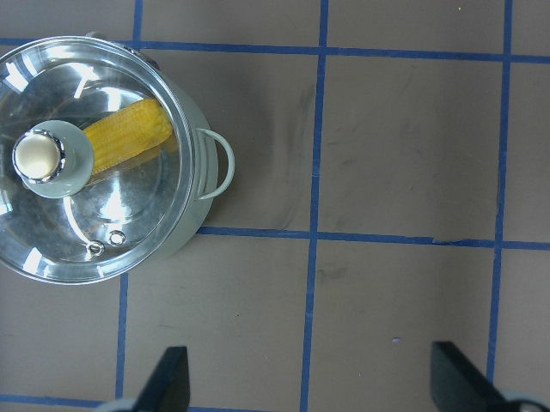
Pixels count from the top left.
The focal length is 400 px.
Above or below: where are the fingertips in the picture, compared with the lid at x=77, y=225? below
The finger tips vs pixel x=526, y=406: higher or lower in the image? higher
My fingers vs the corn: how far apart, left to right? 15.9 cm left
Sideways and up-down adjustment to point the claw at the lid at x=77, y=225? 22.3 cm left and 1.4 cm up
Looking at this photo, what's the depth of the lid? 41.8 cm
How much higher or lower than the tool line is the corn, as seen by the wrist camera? 11.6 cm up
